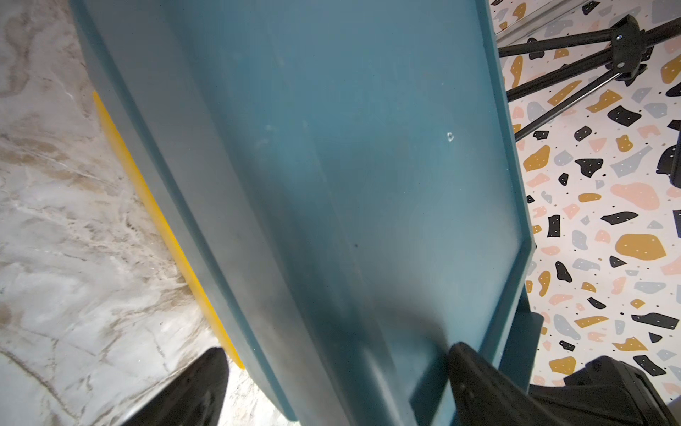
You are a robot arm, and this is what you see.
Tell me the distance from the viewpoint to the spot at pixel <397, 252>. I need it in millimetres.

78 mm

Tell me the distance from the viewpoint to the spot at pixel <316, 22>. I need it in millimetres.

63 mm

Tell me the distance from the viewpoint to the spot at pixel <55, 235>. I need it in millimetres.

172 mm

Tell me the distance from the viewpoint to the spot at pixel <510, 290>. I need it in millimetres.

137 mm

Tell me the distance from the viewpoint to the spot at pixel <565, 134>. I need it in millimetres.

561 mm

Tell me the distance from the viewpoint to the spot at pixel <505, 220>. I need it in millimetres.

145 mm

